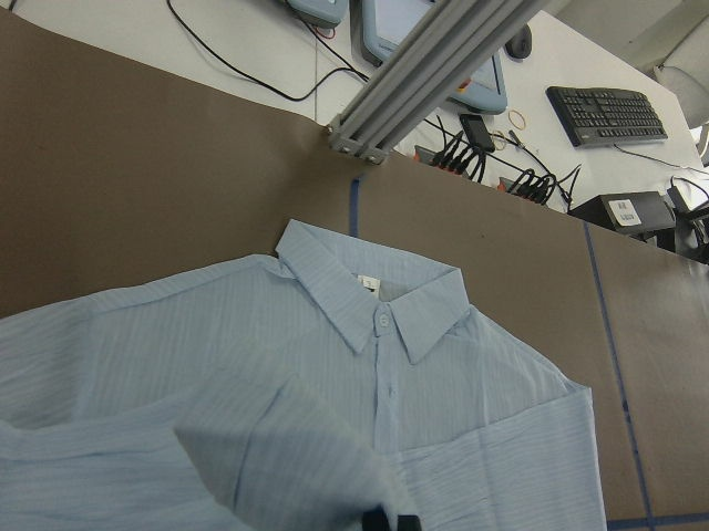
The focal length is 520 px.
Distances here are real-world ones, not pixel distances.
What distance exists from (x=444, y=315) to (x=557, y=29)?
102.1 cm

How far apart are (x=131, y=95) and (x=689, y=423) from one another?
0.794m

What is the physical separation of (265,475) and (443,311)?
386 mm

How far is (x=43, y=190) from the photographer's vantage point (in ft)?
1.242

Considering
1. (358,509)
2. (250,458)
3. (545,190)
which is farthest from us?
(545,190)

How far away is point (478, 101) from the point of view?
2.883 ft

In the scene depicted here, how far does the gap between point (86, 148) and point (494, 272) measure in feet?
1.445

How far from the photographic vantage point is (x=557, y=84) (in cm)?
113.0

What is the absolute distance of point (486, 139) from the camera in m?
0.878

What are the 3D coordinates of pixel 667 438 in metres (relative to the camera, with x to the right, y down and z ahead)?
(0.406, 0.221, 0.667)

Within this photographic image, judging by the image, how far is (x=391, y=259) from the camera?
53.3cm

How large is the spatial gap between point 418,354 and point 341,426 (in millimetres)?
333

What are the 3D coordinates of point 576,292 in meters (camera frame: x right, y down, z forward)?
(0.294, 0.032, 0.684)

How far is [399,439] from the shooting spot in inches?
17.98

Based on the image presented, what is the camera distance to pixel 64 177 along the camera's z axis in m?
0.390

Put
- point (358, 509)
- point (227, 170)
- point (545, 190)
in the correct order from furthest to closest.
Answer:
point (545, 190)
point (227, 170)
point (358, 509)

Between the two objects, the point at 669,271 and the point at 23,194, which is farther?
the point at 669,271

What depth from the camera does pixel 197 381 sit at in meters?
0.385

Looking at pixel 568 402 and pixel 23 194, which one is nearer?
pixel 23 194

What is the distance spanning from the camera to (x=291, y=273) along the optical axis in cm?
46.4

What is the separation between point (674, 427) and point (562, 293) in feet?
0.790

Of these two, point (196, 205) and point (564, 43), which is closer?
point (196, 205)

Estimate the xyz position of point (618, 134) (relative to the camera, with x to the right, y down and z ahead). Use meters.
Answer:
(0.589, -0.301, 1.150)
